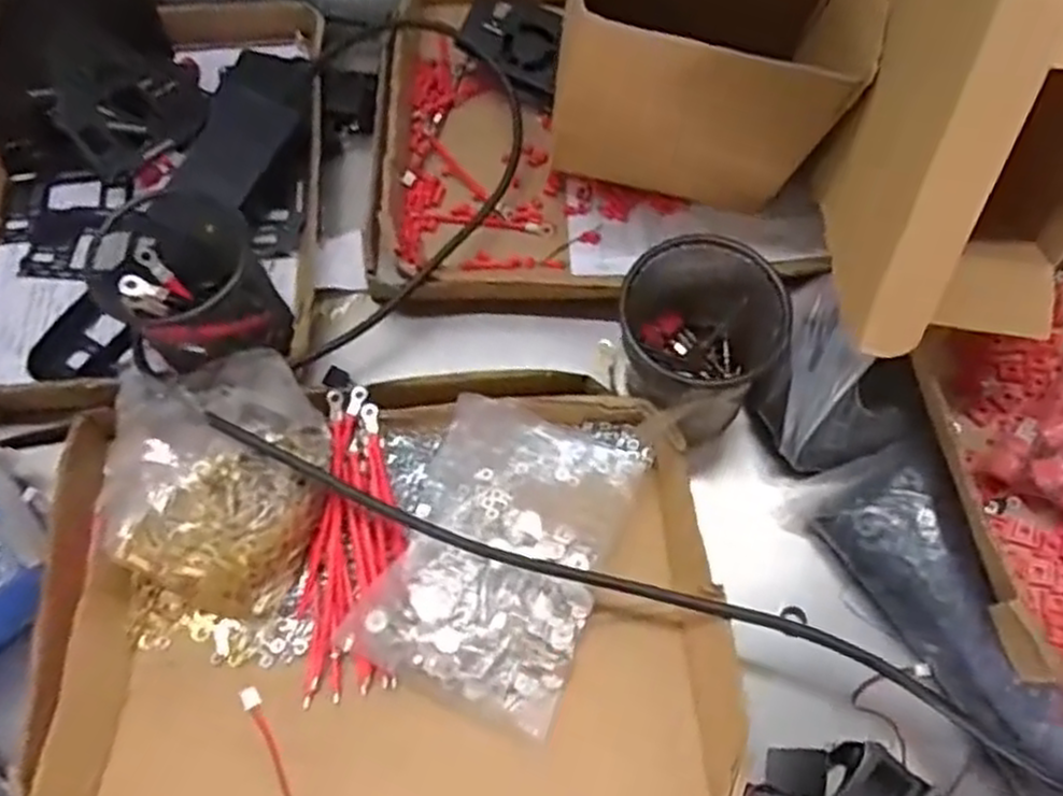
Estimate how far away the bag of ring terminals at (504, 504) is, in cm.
42.8
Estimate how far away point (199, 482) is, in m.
0.415
